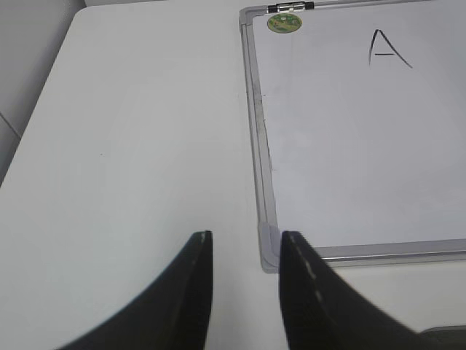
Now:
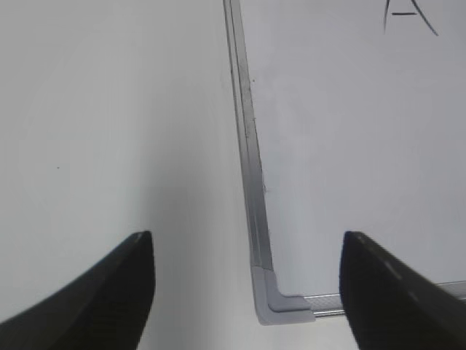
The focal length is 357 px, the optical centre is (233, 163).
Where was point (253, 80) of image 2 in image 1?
[264, 95]
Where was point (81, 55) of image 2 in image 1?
[130, 78]
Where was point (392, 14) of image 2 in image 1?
[375, 54]
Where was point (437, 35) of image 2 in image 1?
[411, 68]
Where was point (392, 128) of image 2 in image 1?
[377, 127]
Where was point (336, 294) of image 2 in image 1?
[333, 246]
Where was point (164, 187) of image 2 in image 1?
[187, 165]
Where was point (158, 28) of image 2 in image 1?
[191, 63]
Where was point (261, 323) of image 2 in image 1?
[263, 270]
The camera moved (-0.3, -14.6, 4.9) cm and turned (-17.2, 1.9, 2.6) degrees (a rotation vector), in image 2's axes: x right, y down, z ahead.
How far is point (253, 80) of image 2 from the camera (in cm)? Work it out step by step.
Match in image 1: (264, 95)
Lens distortion: small
Corrected for the turn = (264, 95) rotated by (17.2, -1.9, -2.6) degrees = (249, -28)
Parallax in y = -28 - 80 = -108 px
Pixels from centre = -28 - 163 = -191 px
Depth = (focal length * move down - pixels from centre * move ahead) / parallax = (357 * (-14.6) - (-191) * 4.9) / (-108) = (-5212.2 - (-935.9)) / (-108) = -4276.3 / (-108) = 39.6 cm
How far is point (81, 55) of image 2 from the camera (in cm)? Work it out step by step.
Match in image 1: (130, 78)
Lens distortion: small
Corrected for the turn = (130, 78) rotated by (17.2, -1.9, -2.6) degrees = (96, -44)
Parallax in y = -44 - 55 = -99 px
Pixels from centre = -44 - 163 = -207 px
Depth = (focal length * move down - pixels from centre * move ahead) / parallax = (357 * (-14.6) - (-207) * 4.9) / (-99) = (-5212.2 - (-1014.3)) / (-99) = -4197.9 / (-99) = 42.4 cm
